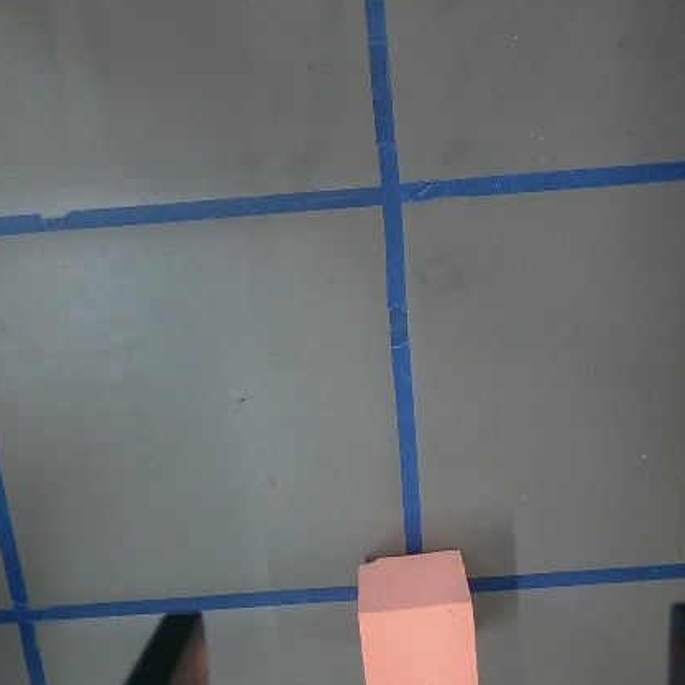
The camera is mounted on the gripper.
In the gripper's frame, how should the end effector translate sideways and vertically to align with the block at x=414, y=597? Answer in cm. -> It's 0.8 centimeters to the right and 10.0 centimeters down in the gripper's frame.
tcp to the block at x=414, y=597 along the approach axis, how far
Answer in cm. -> Still 24.8 centimeters.
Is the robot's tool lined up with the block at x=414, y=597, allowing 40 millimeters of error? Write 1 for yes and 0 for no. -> 0
